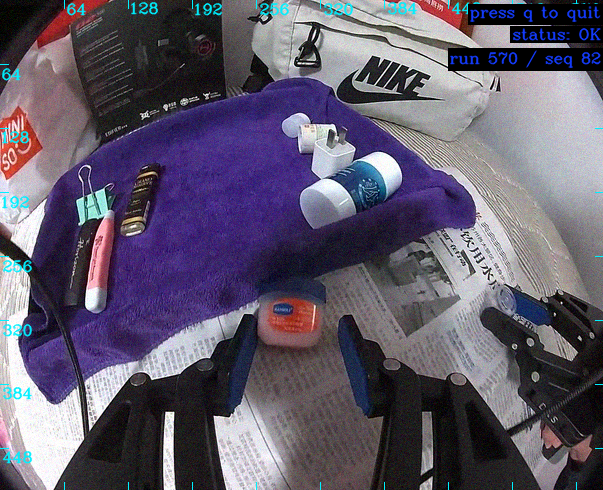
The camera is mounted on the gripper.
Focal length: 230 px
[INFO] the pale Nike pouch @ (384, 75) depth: 19.8 cm
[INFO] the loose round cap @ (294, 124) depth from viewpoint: 19.8 cm
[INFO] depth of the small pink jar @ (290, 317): 10.9 cm
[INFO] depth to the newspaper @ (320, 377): 11.2 cm
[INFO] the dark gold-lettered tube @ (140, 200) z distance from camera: 14.9 cm
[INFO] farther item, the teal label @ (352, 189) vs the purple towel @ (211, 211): The purple towel
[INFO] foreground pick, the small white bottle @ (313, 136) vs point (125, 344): Point (125, 344)
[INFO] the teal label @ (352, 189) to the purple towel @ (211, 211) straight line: 9.9 cm
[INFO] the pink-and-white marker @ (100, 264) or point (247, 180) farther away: Point (247, 180)
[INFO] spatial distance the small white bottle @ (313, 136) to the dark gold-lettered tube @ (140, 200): 15.3 cm
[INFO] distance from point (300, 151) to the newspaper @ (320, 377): 17.8 cm
